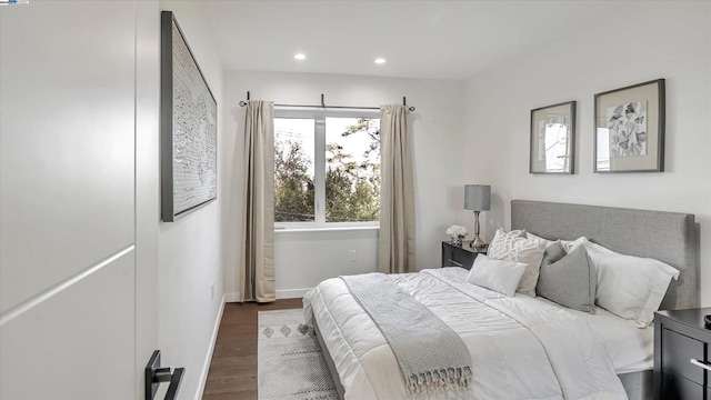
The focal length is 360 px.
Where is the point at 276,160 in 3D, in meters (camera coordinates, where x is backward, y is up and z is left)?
(-4.44, 0.48, 0.97)

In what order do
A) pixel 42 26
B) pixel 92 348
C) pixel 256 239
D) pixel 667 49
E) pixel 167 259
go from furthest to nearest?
pixel 256 239 → pixel 667 49 → pixel 167 259 → pixel 92 348 → pixel 42 26

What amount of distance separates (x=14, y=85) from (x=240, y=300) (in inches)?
166

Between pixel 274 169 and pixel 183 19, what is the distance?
2585 millimetres

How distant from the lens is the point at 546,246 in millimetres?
2781

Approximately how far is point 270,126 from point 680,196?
3676 mm

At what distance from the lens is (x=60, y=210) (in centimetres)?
39

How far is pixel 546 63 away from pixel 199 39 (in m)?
2.98

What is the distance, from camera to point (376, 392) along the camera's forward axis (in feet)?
5.70

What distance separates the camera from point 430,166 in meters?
4.71

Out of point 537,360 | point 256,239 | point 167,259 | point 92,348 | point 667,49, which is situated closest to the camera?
point 92,348

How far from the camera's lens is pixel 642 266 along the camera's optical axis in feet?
7.43

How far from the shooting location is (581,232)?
287 cm

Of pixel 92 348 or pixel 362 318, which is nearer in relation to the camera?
pixel 92 348

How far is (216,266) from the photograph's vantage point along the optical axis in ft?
11.3

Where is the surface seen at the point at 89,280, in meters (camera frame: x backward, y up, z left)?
(-0.46, -0.10, 0.33)

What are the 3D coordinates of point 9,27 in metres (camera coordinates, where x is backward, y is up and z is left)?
(-0.31, 0.15, 0.30)

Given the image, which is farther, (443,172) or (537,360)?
(443,172)

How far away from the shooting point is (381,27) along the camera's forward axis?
3059mm

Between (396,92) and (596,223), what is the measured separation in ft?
8.87

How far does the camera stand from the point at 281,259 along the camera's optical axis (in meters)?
4.36

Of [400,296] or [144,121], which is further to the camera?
[400,296]

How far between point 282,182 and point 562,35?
323 cm
